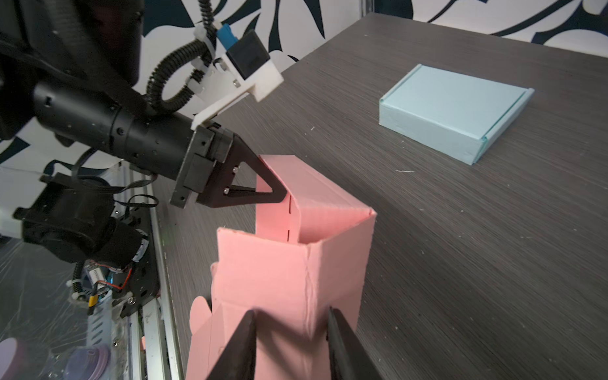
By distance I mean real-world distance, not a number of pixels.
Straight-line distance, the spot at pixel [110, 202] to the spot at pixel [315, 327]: 36.1 centimeters.
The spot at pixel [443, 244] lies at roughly 25.8 centimeters from the camera.
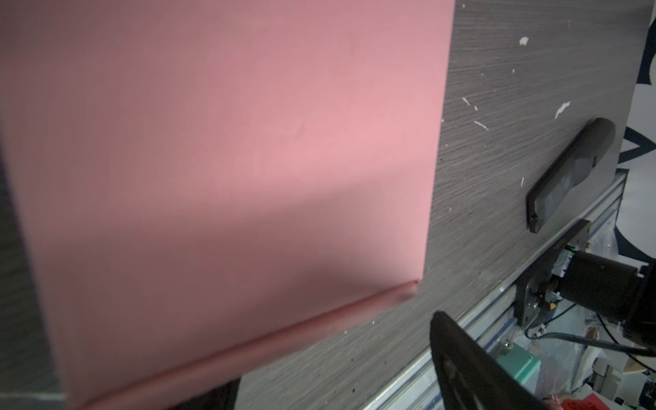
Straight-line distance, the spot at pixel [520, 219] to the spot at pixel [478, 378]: 22.9 centimeters.
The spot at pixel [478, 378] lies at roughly 6.4 centimeters from the camera.
